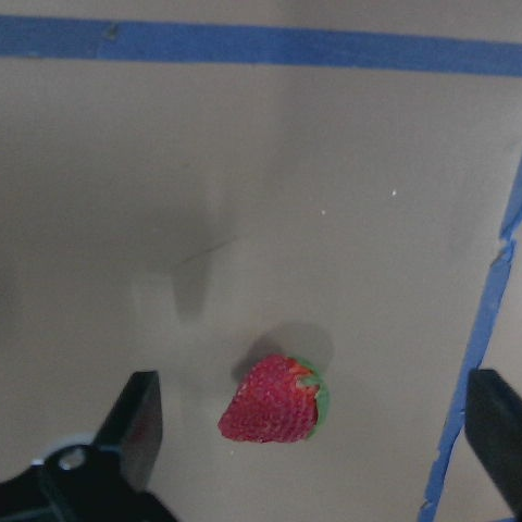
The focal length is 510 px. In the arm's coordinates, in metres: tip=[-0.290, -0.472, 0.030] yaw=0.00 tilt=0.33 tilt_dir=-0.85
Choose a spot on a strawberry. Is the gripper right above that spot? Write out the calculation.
Strawberry: pixel (276, 399)
Spot straight below the gripper: (289, 329)
Error right in the picture: about -0.010 m
Error up in the picture: about -0.011 m
Picture right, in the arm's axes = (cos(yaw), sin(yaw)) = (cos(0.00), sin(0.00)) = (1.000, 0.000)
Picture up, in the arm's axes = (-sin(yaw), cos(yaw)) = (0.000, 1.000)
Move = error right * picture right + error up * picture up = -0.010 * (1.000, 0.000) + (-0.011) * (0.000, 1.000) = (-0.010, -0.011) m
Target = tip + move = (-0.290, -0.472) + (-0.010, -0.011) = (-0.300, -0.483) m
Length of the move = sqrt((-0.010)^2 + (-0.011)^2) = 0.015 m
Lined up (within 0.02 m)? 0.015 < 0.02, so yes
